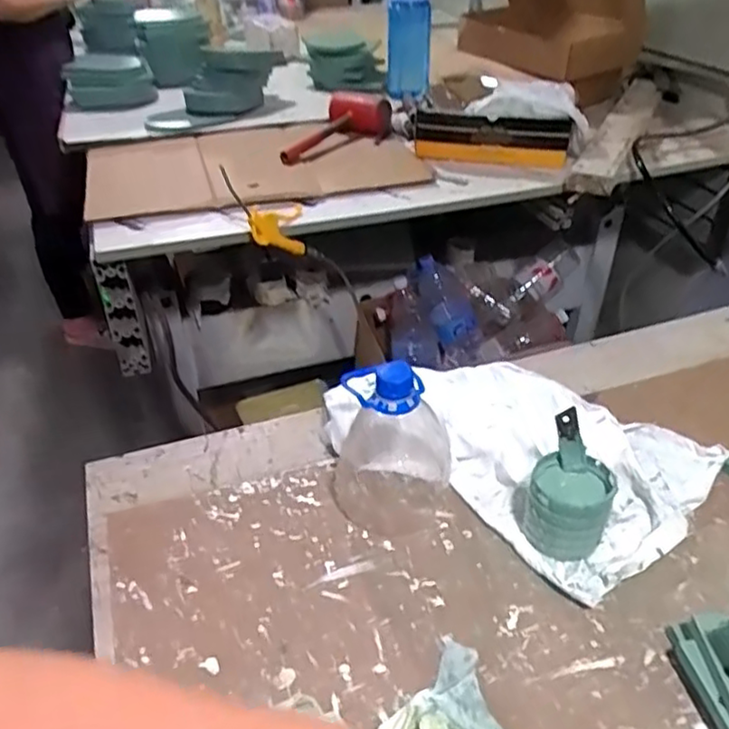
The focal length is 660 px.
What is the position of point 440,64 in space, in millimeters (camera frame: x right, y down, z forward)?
(198, -776, 1709)

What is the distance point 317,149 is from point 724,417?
974mm

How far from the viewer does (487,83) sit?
1618mm

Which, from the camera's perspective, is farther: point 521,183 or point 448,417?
point 521,183

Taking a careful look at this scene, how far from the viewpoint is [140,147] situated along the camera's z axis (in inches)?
61.10

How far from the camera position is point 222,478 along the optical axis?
62.8 centimetres

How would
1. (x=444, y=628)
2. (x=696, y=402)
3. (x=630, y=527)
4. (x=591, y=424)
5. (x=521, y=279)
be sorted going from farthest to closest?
(x=521, y=279) → (x=696, y=402) → (x=591, y=424) → (x=630, y=527) → (x=444, y=628)

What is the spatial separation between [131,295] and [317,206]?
379 mm

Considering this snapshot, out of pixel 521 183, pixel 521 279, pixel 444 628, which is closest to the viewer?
pixel 444 628

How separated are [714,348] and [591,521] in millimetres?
415

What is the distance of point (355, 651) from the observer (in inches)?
18.75

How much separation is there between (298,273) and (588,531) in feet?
3.715

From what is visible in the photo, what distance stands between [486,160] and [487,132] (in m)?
0.116

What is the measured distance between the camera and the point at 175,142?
1553 millimetres

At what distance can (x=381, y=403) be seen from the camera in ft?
1.719

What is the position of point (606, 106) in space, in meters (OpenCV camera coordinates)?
(0.593, -0.633, 1.620)

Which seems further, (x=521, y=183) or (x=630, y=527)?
(x=521, y=183)

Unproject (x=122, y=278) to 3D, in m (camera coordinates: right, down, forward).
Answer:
(-0.430, -0.153, 1.172)

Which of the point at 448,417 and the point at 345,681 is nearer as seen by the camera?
the point at 345,681

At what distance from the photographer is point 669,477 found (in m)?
0.606

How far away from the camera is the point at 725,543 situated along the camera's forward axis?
559 mm

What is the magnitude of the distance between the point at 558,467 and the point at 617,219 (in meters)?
1.404

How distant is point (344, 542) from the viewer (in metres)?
0.556
